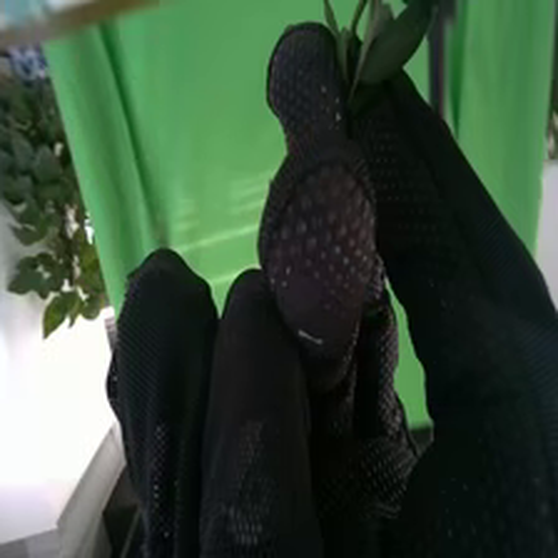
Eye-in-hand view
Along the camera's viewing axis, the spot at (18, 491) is two hundred thirty-seven centimetres out.
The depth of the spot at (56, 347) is two hundred fifty-seven centimetres.
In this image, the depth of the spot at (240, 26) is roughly one hundred six centimetres.
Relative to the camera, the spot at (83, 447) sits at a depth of two hundred seventy-nine centimetres.
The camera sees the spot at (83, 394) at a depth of two hundred eighty-three centimetres.
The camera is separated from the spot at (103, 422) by three hundred six centimetres.
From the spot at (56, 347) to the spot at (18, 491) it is seventy centimetres.
